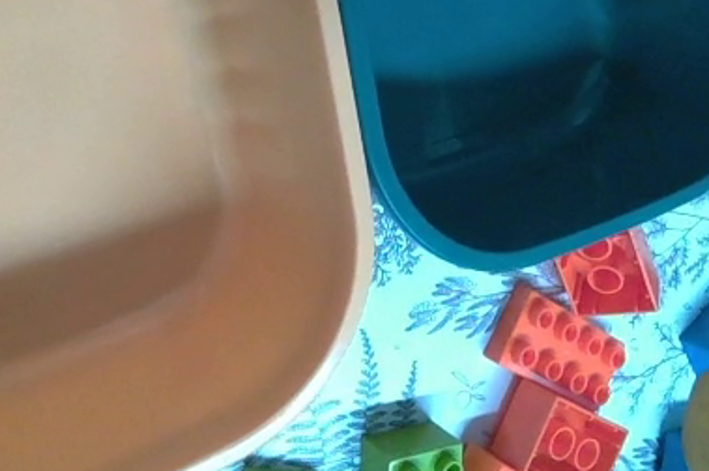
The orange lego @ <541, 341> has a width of 1 in.
